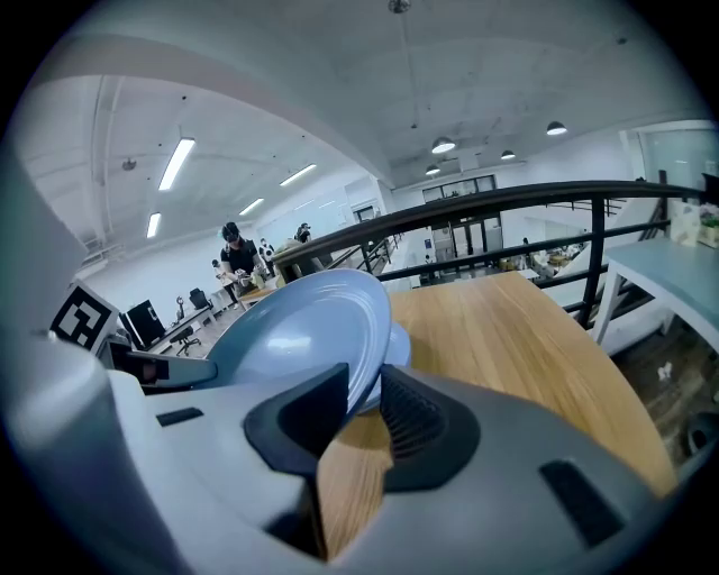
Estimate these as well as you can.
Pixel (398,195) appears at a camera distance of 572.8 cm.
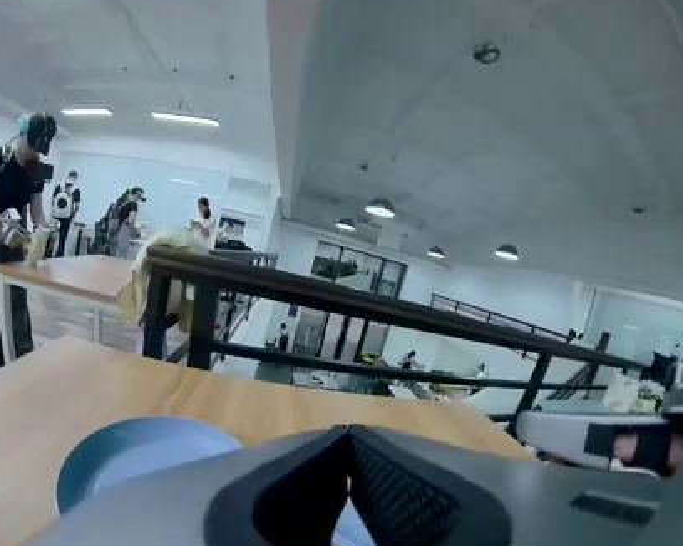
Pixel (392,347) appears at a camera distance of 745.1 cm.
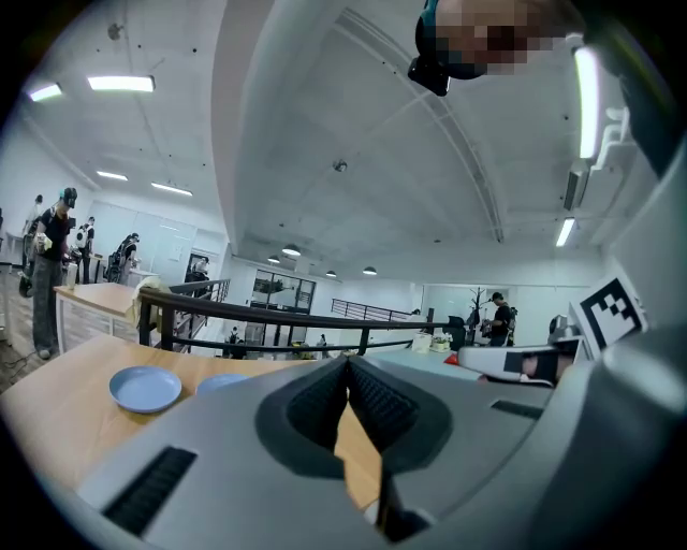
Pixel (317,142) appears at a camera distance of 219.2 cm.
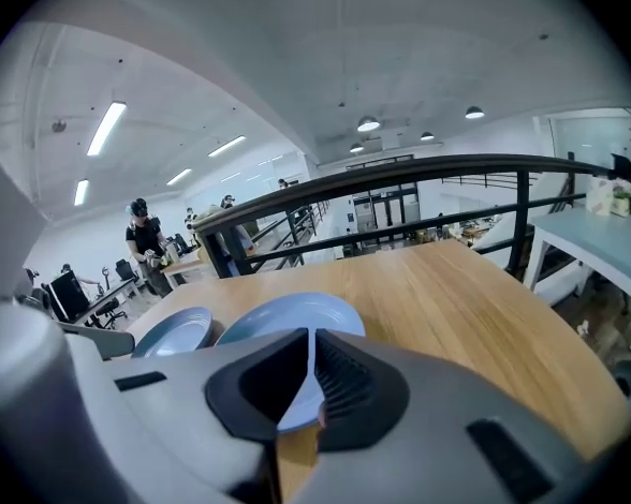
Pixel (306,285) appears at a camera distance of 42.1 cm.
